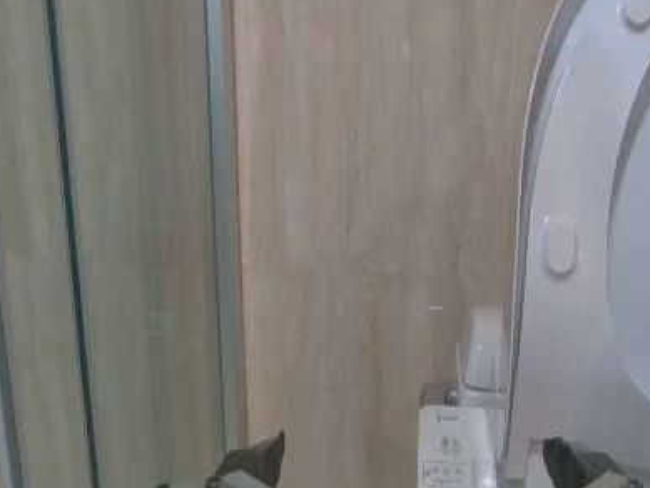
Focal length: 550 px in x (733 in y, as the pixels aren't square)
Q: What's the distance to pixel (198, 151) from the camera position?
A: 33 inches
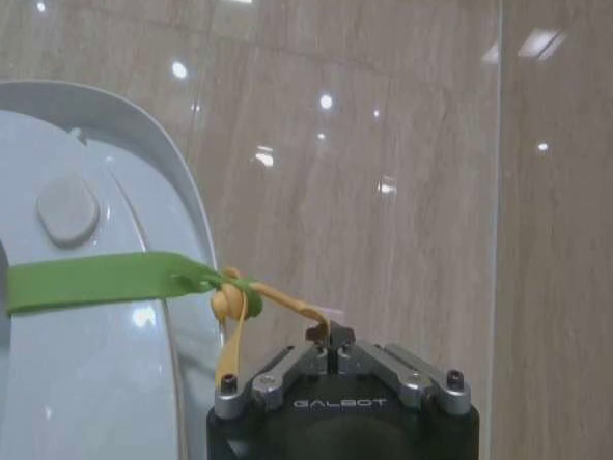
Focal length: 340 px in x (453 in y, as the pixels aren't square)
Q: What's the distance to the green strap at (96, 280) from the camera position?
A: 7 inches
